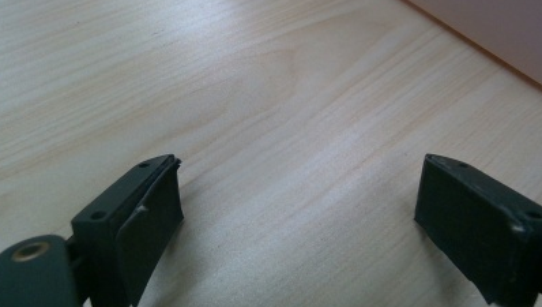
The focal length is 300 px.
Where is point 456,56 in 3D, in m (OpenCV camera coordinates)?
(0.088, -0.046, 0.139)

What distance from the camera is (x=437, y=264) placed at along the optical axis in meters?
0.10

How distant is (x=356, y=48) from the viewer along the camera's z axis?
5.55 inches

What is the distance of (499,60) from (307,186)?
11.3cm

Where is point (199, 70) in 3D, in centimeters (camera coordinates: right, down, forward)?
(-3.2, -3.8, 13.3)

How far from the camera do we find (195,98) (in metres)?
0.13

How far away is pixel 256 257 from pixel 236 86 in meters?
0.07

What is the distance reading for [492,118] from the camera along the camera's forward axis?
12.3 cm

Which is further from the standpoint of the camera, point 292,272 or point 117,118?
point 117,118

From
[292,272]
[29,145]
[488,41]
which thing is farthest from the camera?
[488,41]

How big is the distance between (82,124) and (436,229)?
5.20 inches

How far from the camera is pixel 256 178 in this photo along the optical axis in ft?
0.36

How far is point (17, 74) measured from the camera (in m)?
0.13

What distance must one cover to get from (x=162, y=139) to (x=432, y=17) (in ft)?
0.48

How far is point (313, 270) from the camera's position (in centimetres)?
9.4

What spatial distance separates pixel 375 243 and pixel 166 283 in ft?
0.22

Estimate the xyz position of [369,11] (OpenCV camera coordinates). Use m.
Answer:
(0.052, -0.074, 0.154)

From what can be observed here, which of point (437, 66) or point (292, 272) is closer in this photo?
point (292, 272)

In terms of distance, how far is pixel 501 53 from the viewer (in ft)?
0.44

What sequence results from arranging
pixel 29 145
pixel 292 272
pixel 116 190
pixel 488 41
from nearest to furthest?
pixel 116 190, pixel 292 272, pixel 29 145, pixel 488 41

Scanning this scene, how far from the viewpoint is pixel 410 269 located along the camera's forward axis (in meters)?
0.10

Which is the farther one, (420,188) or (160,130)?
(160,130)

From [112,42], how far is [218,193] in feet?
0.31
